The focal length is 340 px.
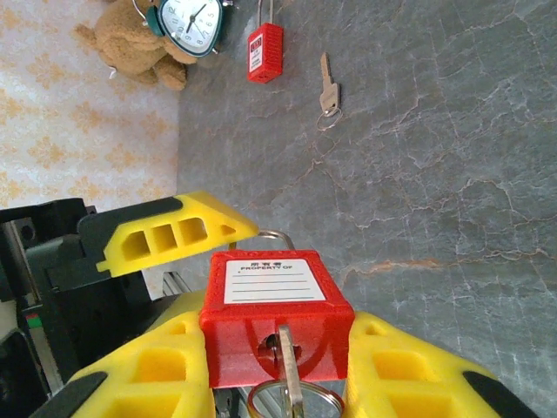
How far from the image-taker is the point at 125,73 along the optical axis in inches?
22.43

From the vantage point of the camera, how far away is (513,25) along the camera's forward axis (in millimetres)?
157

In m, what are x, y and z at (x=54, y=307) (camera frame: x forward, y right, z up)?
(0.130, -0.088, -0.039)

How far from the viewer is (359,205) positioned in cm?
24.3

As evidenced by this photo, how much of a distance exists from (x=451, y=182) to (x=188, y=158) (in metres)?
0.496

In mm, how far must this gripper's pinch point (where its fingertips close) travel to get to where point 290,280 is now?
15

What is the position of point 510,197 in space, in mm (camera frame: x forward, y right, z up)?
(158, 107, 4)

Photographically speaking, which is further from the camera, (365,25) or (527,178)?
(365,25)

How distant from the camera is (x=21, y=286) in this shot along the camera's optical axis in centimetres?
13.3

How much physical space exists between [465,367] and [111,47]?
2.000ft

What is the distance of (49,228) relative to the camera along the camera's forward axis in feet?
0.489

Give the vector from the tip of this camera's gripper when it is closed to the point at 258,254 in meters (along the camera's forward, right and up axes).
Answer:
(0.020, -0.008, 0.019)

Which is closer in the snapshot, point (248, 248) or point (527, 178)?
point (527, 178)

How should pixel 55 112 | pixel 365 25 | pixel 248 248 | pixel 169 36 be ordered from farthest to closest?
1. pixel 55 112
2. pixel 169 36
3. pixel 248 248
4. pixel 365 25

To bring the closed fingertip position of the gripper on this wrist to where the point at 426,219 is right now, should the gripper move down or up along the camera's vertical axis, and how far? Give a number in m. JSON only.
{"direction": "up", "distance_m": 0.027}

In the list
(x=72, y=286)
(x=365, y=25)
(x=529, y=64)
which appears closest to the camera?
(x=72, y=286)

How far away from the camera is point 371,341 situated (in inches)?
2.93

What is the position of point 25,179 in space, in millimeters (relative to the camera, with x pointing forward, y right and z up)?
(602, -458, 47)

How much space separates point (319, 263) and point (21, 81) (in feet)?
2.280

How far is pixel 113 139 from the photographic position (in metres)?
0.667

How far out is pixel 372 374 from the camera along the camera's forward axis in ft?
0.206

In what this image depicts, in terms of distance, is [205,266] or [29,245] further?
[205,266]

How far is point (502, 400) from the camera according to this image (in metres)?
0.055

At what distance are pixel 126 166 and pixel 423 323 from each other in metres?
0.648

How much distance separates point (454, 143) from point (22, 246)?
0.207m

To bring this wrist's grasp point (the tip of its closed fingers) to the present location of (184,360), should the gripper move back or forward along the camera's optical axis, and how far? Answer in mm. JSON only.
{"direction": "back", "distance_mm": 23}

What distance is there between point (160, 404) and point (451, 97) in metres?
0.192
